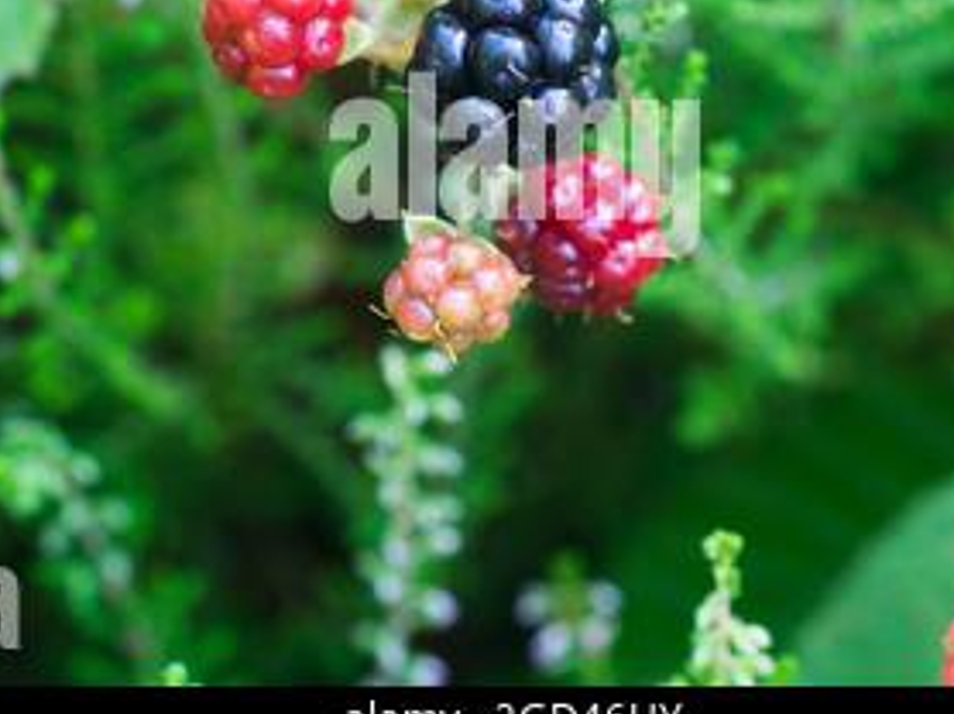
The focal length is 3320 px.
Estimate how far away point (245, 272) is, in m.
0.38
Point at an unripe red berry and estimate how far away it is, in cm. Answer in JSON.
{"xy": [276, 12], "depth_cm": 26.4}
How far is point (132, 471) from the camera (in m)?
0.38
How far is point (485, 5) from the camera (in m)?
0.26
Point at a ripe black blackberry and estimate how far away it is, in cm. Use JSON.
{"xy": [516, 56], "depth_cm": 25.6}
